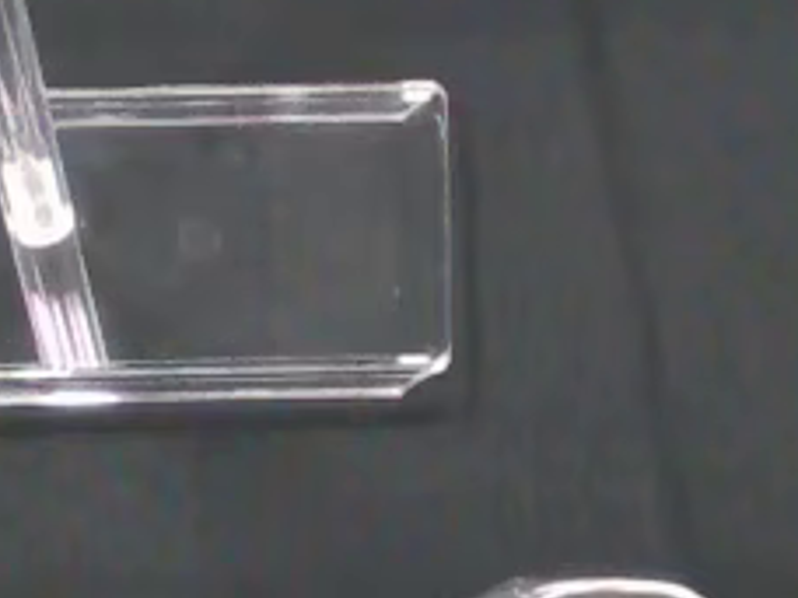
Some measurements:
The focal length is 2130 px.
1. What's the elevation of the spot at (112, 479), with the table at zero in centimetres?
Its height is 0.0 centimetres.
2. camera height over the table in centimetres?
The camera is at 38.2 centimetres.
